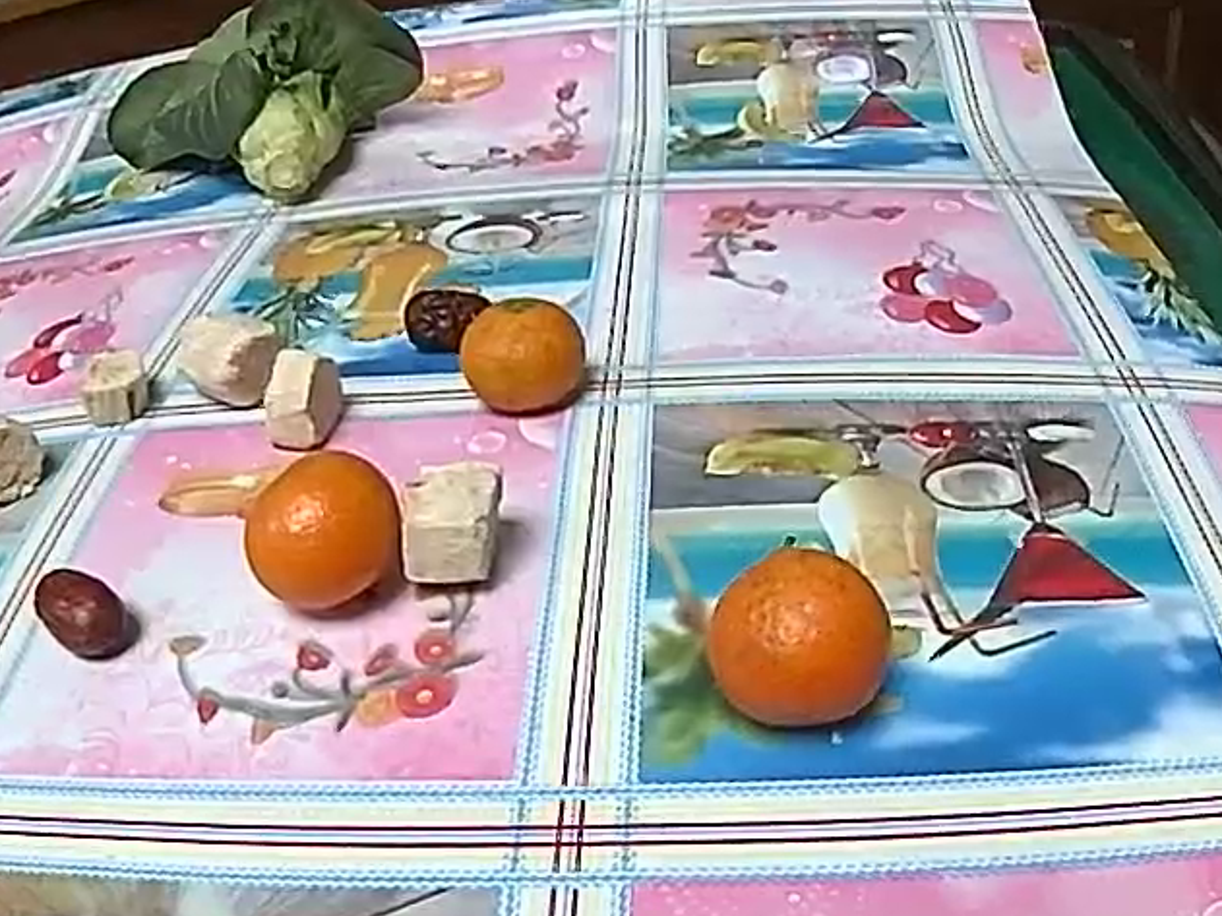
### what depth is the mandarin at (x=523, y=353) at
[A] 11.3 inches
[B] 7.2 inches
A

### Edge to edge, how wide is the orange at (x=793, y=641), in inches?
1.3 inches

### From the orange at (x=793, y=641), how far is the mandarin at (x=523, y=353)?
[A] 4.8 inches
[B] 2.4 inches
[C] 1.2 inches
A

